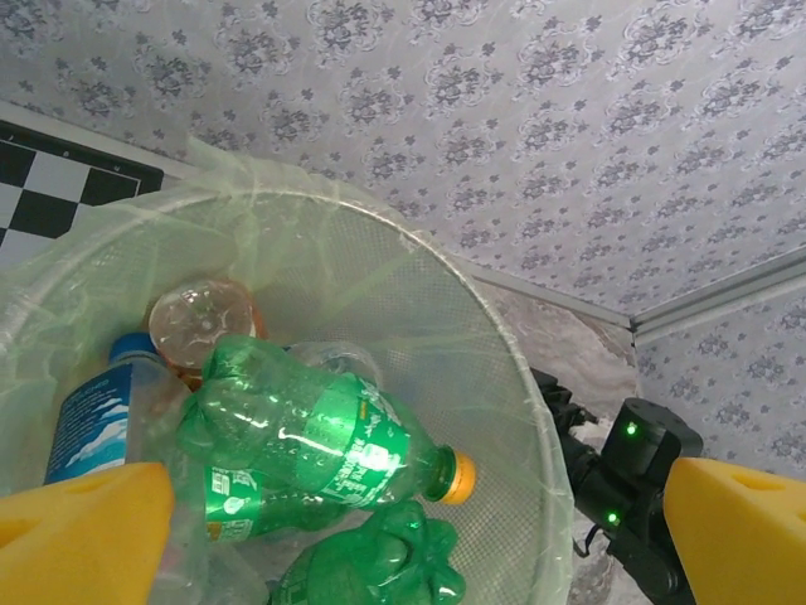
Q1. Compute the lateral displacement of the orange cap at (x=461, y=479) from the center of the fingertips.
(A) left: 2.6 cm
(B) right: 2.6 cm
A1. (B)

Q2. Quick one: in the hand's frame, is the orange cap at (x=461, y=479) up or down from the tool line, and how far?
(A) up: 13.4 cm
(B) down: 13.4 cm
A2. (B)

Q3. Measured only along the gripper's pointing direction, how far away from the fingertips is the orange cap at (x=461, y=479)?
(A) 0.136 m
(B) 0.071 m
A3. (A)

